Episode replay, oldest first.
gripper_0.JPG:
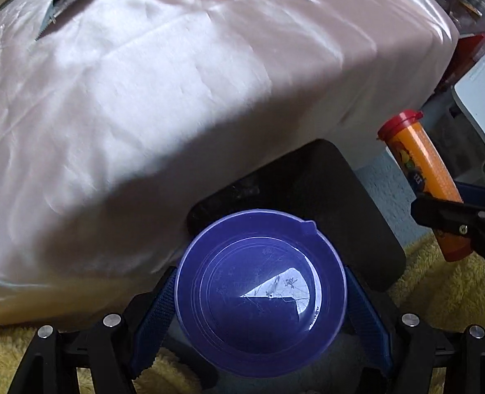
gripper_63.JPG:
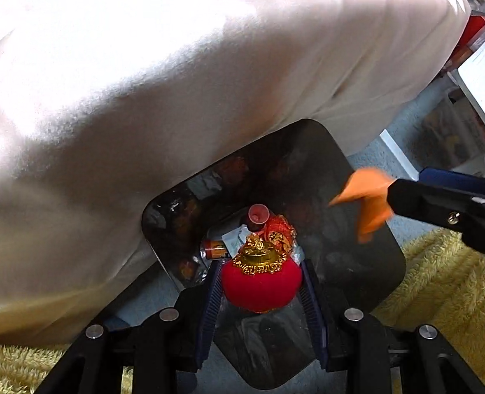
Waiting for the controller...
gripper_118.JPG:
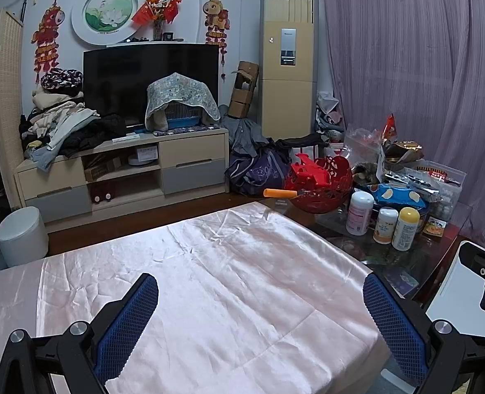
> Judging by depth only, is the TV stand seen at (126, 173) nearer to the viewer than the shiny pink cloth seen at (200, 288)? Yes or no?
no
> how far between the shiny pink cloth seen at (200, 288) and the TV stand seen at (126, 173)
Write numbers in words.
one hundred thirty-one centimetres
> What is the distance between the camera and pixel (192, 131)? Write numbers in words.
one hundred sixty centimetres
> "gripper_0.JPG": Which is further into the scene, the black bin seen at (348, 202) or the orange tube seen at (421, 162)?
the black bin
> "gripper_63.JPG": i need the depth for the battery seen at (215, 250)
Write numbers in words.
twenty centimetres
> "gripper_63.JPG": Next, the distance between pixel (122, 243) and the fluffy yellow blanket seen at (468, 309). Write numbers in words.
thirty-one centimetres
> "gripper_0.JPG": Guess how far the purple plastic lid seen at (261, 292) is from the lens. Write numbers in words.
eleven centimetres
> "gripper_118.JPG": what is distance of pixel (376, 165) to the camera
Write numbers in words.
seventy centimetres
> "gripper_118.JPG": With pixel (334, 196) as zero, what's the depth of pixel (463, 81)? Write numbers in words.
thirty-five centimetres
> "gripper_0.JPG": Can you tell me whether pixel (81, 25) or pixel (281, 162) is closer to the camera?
pixel (81, 25)
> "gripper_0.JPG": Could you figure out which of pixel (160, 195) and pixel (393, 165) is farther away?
pixel (393, 165)
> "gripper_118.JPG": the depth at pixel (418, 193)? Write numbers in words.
fifty-seven centimetres
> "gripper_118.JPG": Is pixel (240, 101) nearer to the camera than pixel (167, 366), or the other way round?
pixel (167, 366)
